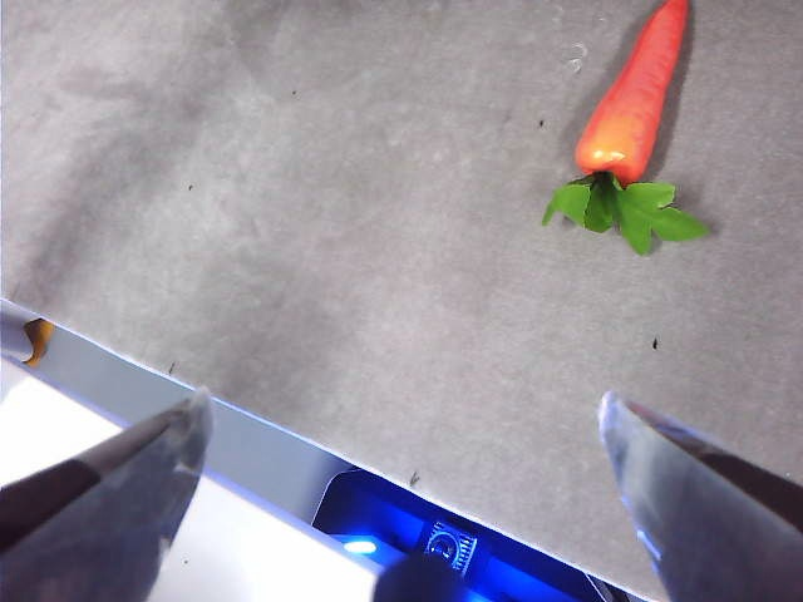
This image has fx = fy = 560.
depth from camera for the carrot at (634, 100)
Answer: 33.0 cm.
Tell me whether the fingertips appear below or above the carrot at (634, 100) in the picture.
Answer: Below.
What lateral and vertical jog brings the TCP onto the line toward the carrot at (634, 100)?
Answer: Right: 13.0 cm, up: 6.1 cm.
